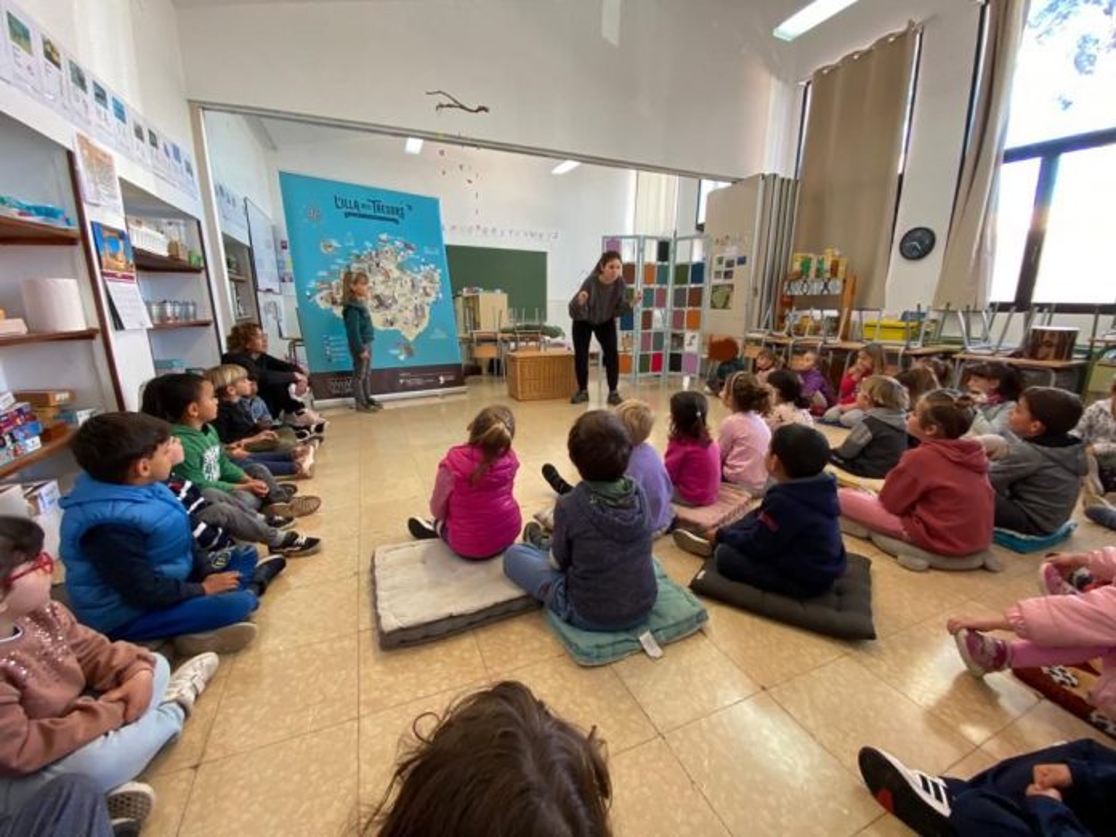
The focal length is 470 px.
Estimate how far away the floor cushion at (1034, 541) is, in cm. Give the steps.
Opposite edges: (993, 541), (1073, 533)
True size ≈ 36.7 cm
Size in the image = √((1073 − 993)² + (541 − 533)²) = 80 px
Distance from the camera = focal length × true size ÷ size in the image = 470 × 36.7 ÷ 80 = 215.6 cm
